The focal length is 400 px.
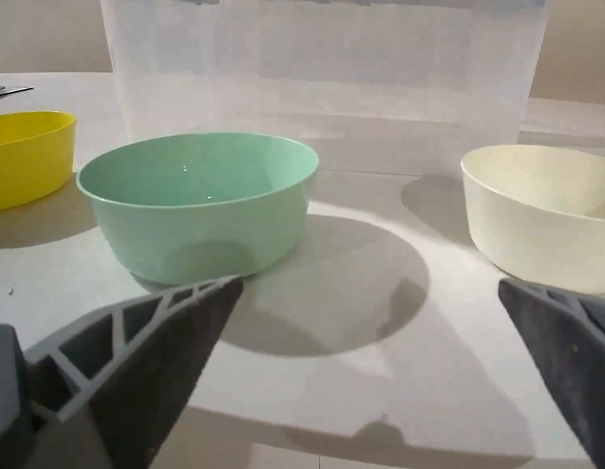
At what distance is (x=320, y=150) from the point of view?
32.1 centimetres

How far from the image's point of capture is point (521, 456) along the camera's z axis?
4.22 inches

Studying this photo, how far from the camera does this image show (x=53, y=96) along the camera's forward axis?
0.70 meters

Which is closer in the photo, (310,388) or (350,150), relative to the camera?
(310,388)

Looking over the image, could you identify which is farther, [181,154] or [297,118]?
[297,118]

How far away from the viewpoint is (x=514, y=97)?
0.27 metres

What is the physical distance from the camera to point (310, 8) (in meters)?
0.26

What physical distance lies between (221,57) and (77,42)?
1.33 meters

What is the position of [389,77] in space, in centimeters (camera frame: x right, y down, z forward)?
(6.1, -11.5, 27.7)

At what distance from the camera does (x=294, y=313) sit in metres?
0.17

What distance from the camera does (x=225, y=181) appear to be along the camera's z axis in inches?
10.34

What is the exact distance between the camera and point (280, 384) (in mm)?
140

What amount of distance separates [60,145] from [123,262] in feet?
0.47

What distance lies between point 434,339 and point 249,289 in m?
0.09

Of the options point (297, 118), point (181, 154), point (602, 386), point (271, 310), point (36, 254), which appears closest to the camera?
point (602, 386)

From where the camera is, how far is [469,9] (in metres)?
0.24

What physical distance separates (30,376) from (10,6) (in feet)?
5.96

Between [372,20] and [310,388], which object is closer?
[310,388]

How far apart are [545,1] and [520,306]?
0.25 m

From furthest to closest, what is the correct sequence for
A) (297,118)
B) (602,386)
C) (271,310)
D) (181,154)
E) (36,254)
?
(297,118), (181,154), (36,254), (271,310), (602,386)

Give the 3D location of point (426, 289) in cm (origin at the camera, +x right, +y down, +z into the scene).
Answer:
(5.7, 2.7, 18.5)

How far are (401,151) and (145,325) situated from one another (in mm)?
259

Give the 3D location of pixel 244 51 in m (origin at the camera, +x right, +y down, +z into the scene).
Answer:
(-0.047, -0.135, 0.288)
